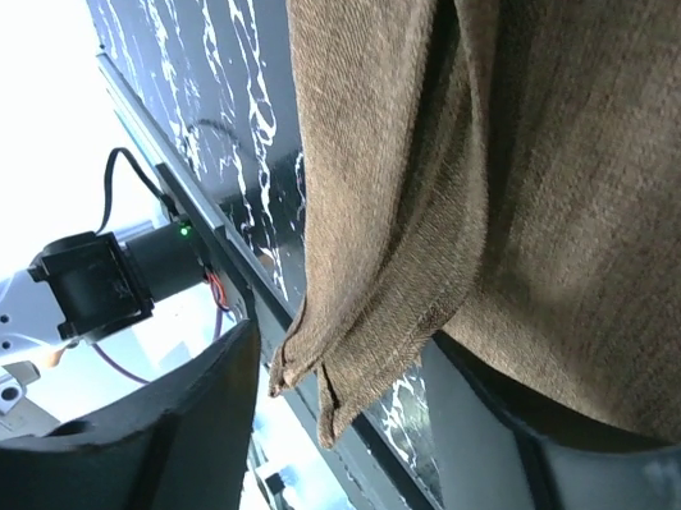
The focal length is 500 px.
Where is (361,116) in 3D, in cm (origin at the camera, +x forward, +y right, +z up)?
(13.4, 0.6, 3.7)

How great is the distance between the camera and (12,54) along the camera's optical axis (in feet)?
1.820

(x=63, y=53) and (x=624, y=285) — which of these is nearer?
(x=624, y=285)

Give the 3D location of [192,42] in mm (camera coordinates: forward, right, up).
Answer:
(279, -82, 118)

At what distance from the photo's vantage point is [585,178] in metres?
0.096

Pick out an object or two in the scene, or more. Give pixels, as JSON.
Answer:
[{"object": "napkin", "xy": [362, 301]}]

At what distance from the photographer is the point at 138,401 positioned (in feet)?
0.284

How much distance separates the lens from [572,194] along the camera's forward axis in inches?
3.95

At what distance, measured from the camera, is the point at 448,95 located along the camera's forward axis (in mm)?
110

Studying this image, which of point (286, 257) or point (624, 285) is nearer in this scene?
point (624, 285)

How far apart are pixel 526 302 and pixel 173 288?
37.8 centimetres

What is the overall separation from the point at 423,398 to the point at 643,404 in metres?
0.115

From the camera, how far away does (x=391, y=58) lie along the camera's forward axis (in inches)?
4.62

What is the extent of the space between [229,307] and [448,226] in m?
0.375

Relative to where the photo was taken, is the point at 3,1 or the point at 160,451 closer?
the point at 160,451

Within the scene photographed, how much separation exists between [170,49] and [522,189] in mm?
283

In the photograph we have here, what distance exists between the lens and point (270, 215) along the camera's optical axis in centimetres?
28.8

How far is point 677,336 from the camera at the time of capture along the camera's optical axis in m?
0.093
